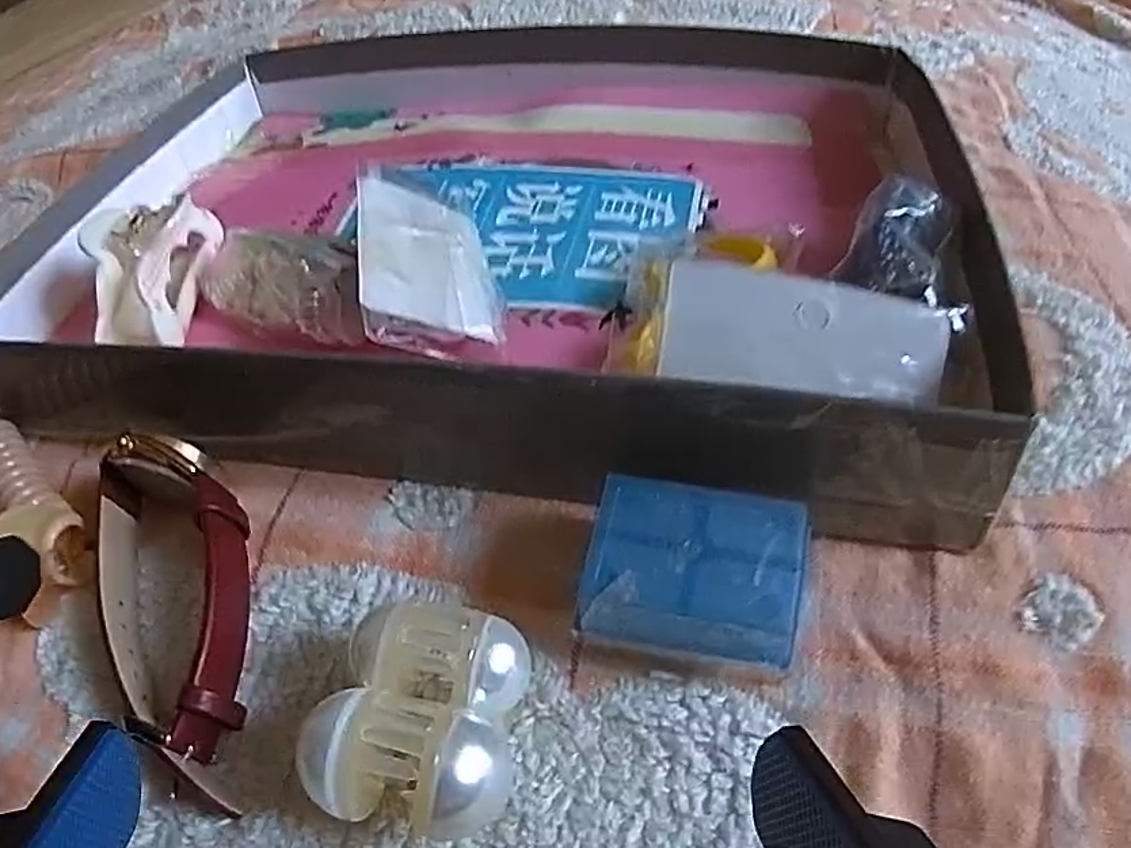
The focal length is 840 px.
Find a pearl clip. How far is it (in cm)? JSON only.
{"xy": [419, 714], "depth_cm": 13.7}
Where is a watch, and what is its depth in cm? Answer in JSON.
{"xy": [181, 600], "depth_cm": 19.1}
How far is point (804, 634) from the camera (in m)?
0.159
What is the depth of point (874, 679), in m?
0.147
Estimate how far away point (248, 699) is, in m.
0.175
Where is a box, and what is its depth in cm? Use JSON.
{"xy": [492, 434], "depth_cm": 17.7}
